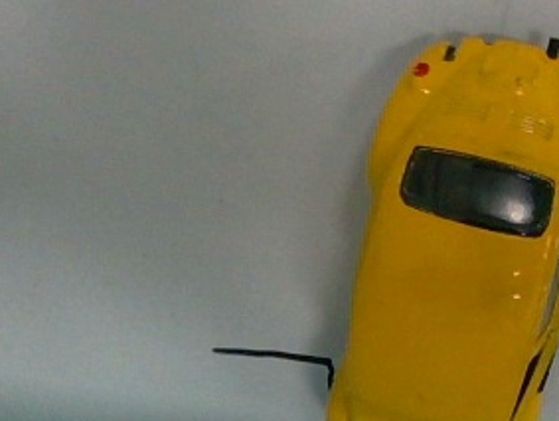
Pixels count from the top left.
- further back: pixel (540, 319) or pixel (56, 271): Pixel (56, 271)
- further back: pixel (516, 289) or pixel (91, 370): Pixel (91, 370)
- depth to pixel (558, 121): 13.9 centimetres
